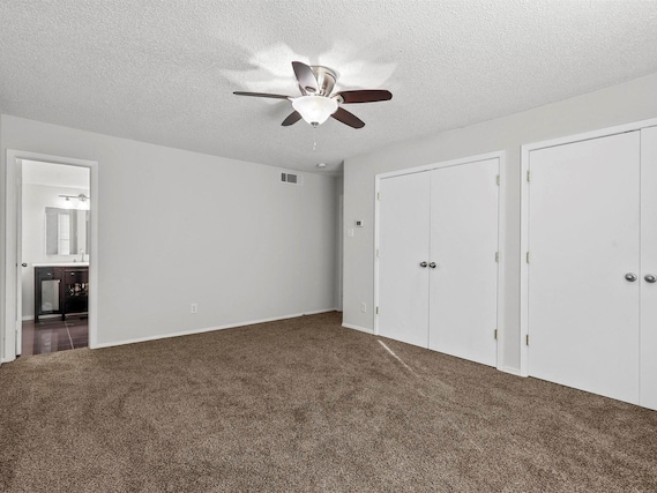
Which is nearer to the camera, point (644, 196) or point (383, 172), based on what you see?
point (644, 196)

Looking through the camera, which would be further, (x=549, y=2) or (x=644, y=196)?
(x=644, y=196)

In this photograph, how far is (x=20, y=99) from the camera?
3108 mm

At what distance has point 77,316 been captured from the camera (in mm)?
5842

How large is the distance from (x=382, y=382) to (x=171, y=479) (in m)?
1.69

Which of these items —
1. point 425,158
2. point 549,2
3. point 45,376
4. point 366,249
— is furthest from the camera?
point 366,249

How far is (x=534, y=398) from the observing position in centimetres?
262

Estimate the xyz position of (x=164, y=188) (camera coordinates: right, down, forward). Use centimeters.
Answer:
(-198, -70, 447)

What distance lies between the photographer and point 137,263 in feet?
14.1

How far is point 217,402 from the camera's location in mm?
2604

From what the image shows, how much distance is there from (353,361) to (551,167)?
244cm

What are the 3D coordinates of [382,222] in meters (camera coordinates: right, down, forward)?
(0.67, -0.30, 4.44)

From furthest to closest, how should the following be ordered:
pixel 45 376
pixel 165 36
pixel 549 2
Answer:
pixel 45 376, pixel 165 36, pixel 549 2

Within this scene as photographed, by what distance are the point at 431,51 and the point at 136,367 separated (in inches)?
137

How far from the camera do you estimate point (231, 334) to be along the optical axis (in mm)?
4603

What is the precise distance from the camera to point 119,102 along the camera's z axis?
3.11m

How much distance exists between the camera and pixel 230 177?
5011 mm

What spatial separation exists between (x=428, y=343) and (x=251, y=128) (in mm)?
2944

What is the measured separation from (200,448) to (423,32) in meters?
2.62

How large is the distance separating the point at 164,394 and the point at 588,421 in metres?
2.92

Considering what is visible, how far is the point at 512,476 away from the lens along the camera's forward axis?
174 centimetres

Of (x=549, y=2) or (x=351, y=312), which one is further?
(x=351, y=312)

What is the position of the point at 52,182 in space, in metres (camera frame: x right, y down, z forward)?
(-4.49, -1.03, 6.07)
